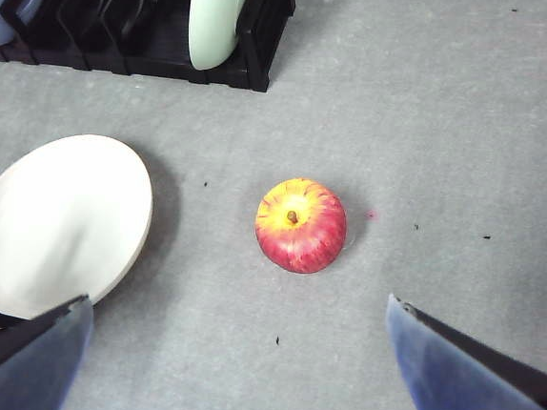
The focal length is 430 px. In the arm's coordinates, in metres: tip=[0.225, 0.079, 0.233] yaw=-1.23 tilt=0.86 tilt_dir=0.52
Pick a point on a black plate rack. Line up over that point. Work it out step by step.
Black plate rack: pixel (122, 34)
Going straight down, the gripper lands at: (303, 388)
Error right in the picture ≈ -0.178 m
Error up in the picture ≈ 0.362 m
Picture right, in the arm's axes = (cos(yaw), sin(yaw)) = (cos(-1.23), sin(-1.23)) = (0.334, -0.942)
Picture up, in the arm's axes = (-sin(yaw), cos(yaw)) = (0.942, 0.334)
Move = error right × picture right + error up × picture up = -0.178 × (0.334, -0.942) + 0.362 × (0.942, 0.334) = (0.282, 0.289) m
Goal = tip + move = (0.225, 0.079) + (0.282, 0.289) = (0.507, 0.368) m
Length of the move = √(0.282² + 0.289²) = 0.404 m
Lined up to begin with (within 0.02 m)? 0.404 ≥ 0.02, so no
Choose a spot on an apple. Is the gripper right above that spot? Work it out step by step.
Apple: pixel (300, 222)
Going straight down, the gripper lands at: (303, 388)
Error right in the picture ≈ 0.008 m
Error up in the picture ≈ 0.107 m
Picture right, in the arm's axes = (cos(yaw), sin(yaw)) = (cos(-1.23), sin(-1.23)) = (0.334, -0.942)
Picture up, in the arm's axes = (-sin(yaw), cos(yaw)) = (0.942, 0.334)
Move = error right × picture right + error up × picture up = 0.008 × (0.334, -0.942) + 0.107 × (0.942, 0.334) = (0.103, 0.028) m
Goal = tip + move = (0.225, 0.079) + (0.103, 0.028) = (0.328, 0.107) m
Length of the move = √(0.103² + 0.028²) = 0.107 m
Lined up (within 0.02 m)? 0.107 ≥ 0.02, so no
